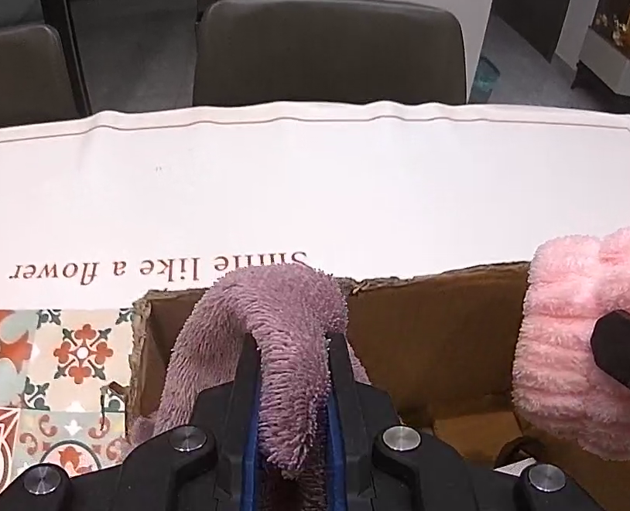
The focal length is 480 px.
- In three-dimensional space, how far apart are the fluffy purple cloth seen at (275, 321) and the surface at (121, 110)? Reply in plain English.
- The estimated distance from the surface at (121, 110) to the fluffy purple cloth seen at (275, 321) is 1978mm.
- In this picture, how far from the camera is the open cardboard box seen at (422, 337)? Reply in plain English.
- The camera is separated from the open cardboard box seen at (422, 337) by 245mm.
- Give me the range from the camera to the fluffy pink cloth seen at (587, 318). Reply in plain English.
- The distance between the lens and the fluffy pink cloth seen at (587, 318) is 132mm.
- In this picture, how far from the camera is the white cloth seen at (299, 182)? Reply in plain English.
- The camera is separated from the white cloth seen at (299, 182) by 487mm.
- Now find how far the surface at (587, 138) is from the white cloth seen at (299, 182). Reply in plain English.
- Measured point to point, the white cloth seen at (299, 182) and the surface at (587, 138) are 446mm apart.
